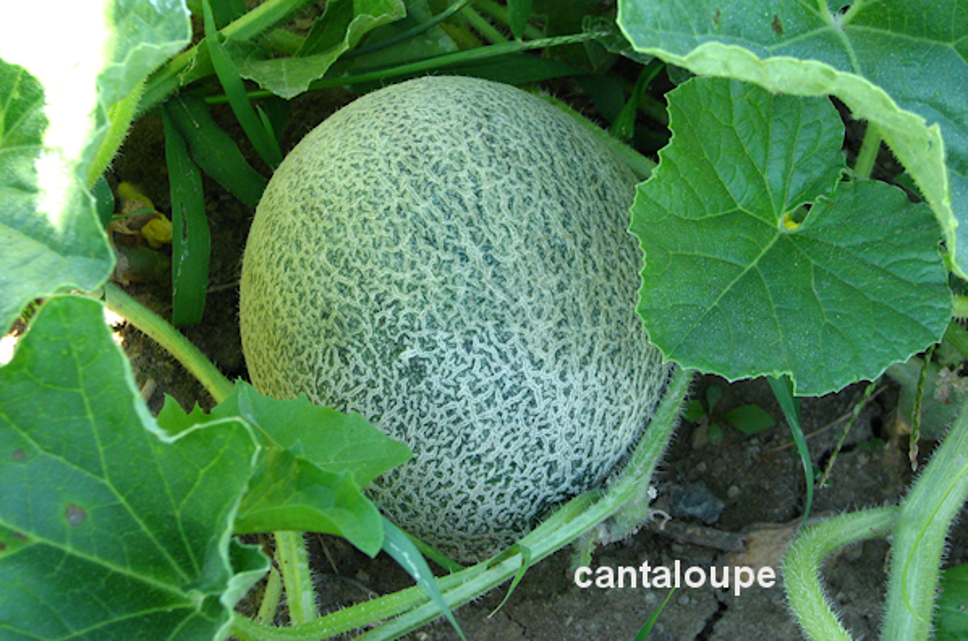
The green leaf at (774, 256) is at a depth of 471 millimeters.
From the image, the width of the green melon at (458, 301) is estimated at 152 millimeters.
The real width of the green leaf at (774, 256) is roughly 102 millimeters.
